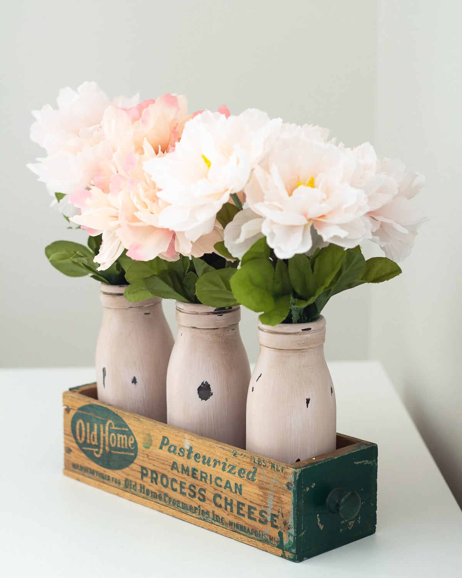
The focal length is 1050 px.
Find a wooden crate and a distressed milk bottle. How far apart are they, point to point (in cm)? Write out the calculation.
Wooden crate: at (222, 481), depth ~ 88.4 cm
Distressed milk bottle: at (208, 374), depth ~ 92.3 cm
Gap in the image plane ~ 8.8 cm
Depth gap = 92.3 - 88.4 = 3.9 cm
Distance = sqrt(gap in the image plane**2 + depth gap**2) = sqrt(8.8**2 + 3.9**2) = 9.6 cm
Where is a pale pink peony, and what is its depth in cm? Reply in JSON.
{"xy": [134, 188], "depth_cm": 84.6}
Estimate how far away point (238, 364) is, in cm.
93.5
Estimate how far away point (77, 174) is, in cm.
94.3
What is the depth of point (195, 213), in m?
0.784
